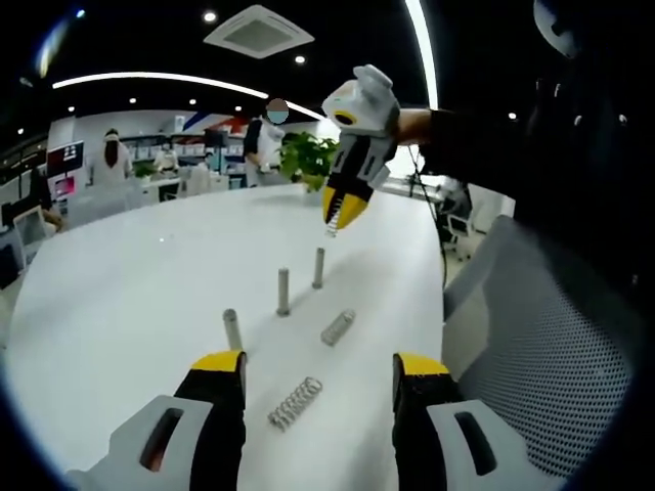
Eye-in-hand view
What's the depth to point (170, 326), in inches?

7.5 inches

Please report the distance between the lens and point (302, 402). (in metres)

0.145 metres

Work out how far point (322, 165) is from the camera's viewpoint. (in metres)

0.872 metres

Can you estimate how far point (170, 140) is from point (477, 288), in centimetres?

492.1 centimetres

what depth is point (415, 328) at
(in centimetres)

24.6 centimetres

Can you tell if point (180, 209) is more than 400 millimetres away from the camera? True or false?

true

